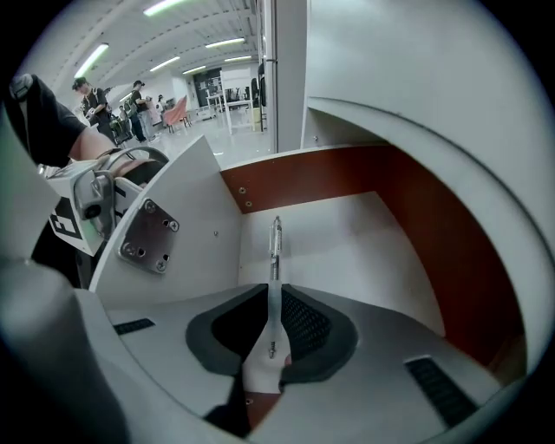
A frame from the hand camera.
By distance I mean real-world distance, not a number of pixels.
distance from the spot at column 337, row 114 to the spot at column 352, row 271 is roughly 0.179 meters
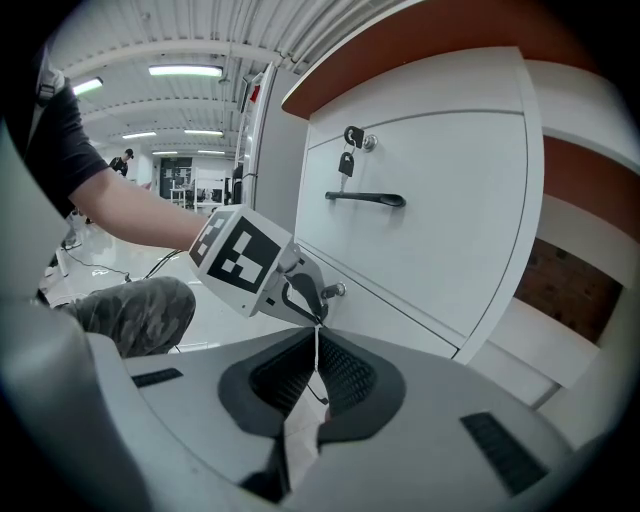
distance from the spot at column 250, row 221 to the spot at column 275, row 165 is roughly 1.015 meters
